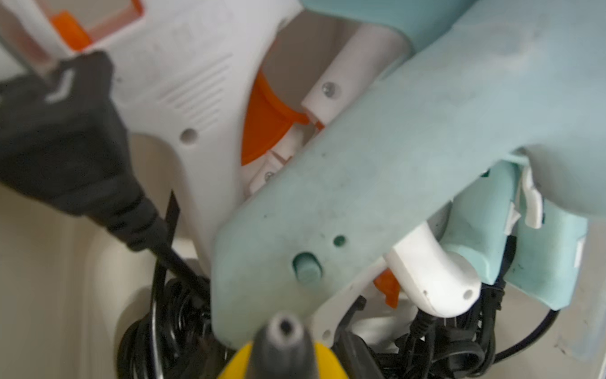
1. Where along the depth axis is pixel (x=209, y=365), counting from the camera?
I'd estimate 8.0 cm.
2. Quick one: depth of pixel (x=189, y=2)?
I'd estimate 6.0 cm.
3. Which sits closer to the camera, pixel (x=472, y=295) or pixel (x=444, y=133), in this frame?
Pretty sure it's pixel (x=444, y=133).
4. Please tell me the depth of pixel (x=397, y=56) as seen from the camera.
Its depth is about 8.4 cm.
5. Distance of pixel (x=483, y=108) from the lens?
7.0 cm or so.
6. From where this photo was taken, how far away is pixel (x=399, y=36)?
Estimated at 8.3 cm.
